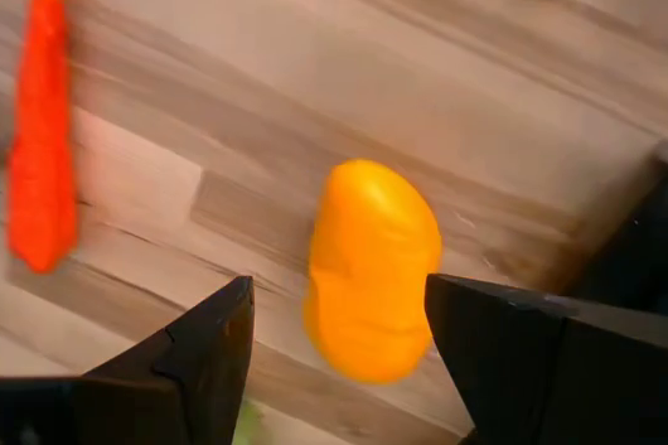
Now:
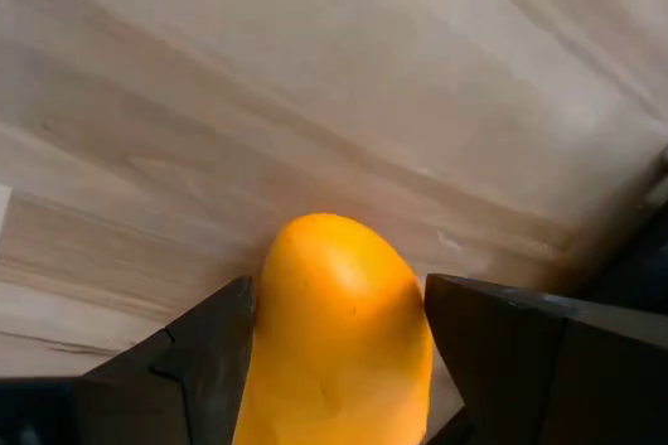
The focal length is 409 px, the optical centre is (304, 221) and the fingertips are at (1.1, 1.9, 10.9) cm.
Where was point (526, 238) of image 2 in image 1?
[533, 222]
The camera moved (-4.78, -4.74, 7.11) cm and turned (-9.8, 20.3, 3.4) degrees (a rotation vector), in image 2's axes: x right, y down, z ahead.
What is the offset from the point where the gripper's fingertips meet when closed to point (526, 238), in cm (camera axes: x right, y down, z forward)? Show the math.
In image 1: (533, 222)
Lens distortion: small
Without the rotation = (533, 222) rotated by (9.8, -20.3, -3.4) degrees = (368, 147)
Parallax in x = 368 − 526 = -158 px
Pixels from centre = 368 − 304 = 64 px
Depth = (focal length × move right − pixels from centre × move ahead) / parallax = (409 × (-4.78) − 64 × 7.11) / (-158) = (-1955.02 − 455.04) / (-158) = -2410.06 / (-158) = 15.3 cm
Right of the camera = (x − centre x) × depth / focal length = (526 − 304) × 15.3 / 409 = 8.3 cm
Down from the camera = (y − centre y) × depth / focal length = (238 − 221) × 15.3 / 409 = 0.6 cm
Offset = (right, down, depth) − fingertips = (8.3, 0.6, 15.3) − (1.1, 1.9, 10.9) = (7.2, -1.3, 4.4) cm
Would closing now pinch that exact spot? no
